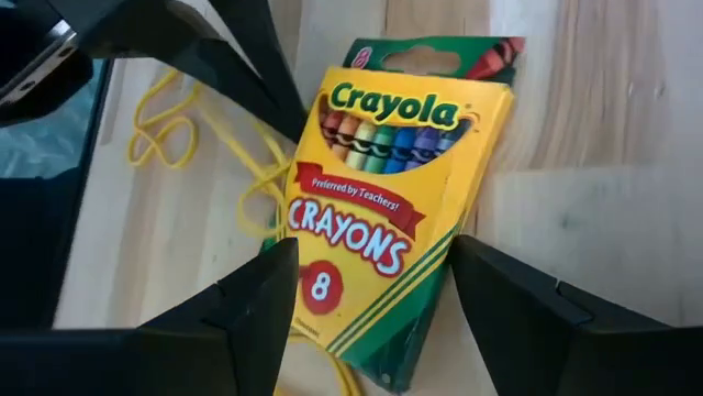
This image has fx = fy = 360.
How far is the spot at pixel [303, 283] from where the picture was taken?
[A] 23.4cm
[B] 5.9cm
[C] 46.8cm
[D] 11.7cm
D
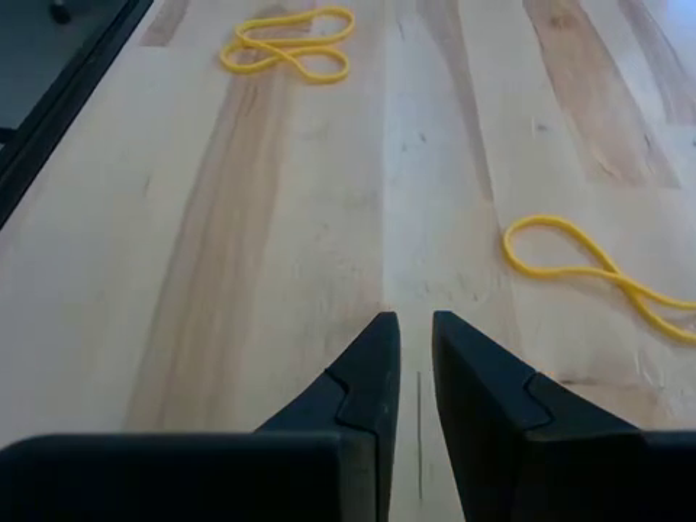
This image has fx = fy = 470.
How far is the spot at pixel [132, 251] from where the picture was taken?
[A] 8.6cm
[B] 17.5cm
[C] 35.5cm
B
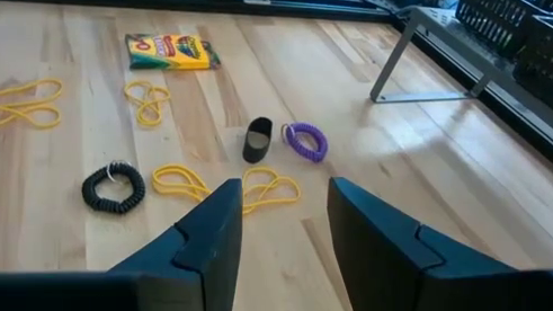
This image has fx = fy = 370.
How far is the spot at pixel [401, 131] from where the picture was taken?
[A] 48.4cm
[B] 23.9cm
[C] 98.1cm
A
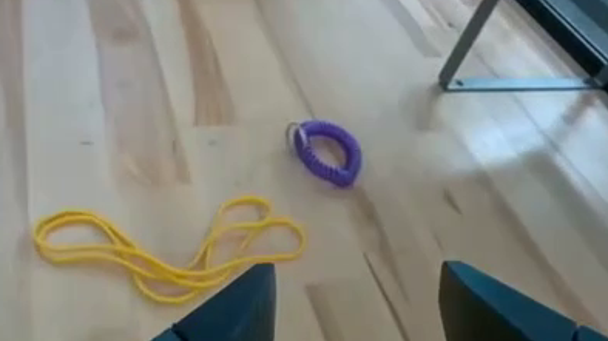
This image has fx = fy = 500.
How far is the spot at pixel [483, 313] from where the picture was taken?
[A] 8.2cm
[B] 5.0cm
A
